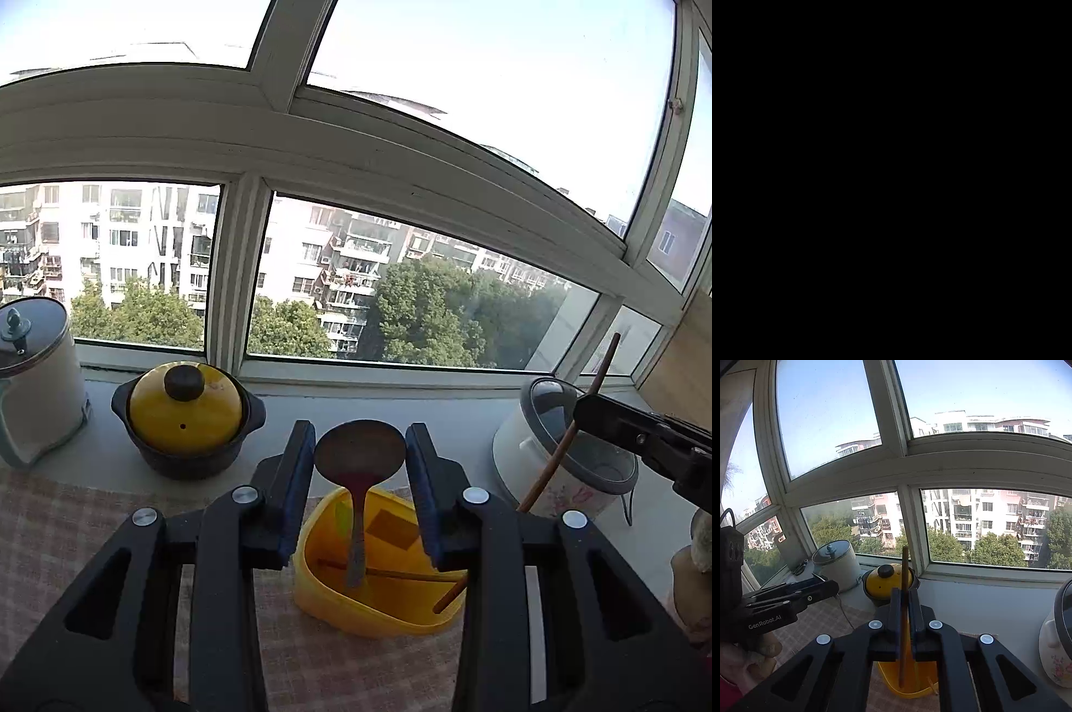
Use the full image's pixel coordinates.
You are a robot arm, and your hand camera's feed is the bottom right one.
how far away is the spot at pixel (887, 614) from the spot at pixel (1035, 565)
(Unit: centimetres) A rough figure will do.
61 centimetres
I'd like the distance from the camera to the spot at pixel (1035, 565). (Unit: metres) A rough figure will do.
0.43 metres
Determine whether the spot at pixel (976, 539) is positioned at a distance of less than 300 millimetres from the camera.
No
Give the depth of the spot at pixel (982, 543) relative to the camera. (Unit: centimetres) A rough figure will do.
50 centimetres
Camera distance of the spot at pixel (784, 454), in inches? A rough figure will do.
25 inches
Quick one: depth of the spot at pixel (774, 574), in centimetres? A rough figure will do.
77 centimetres
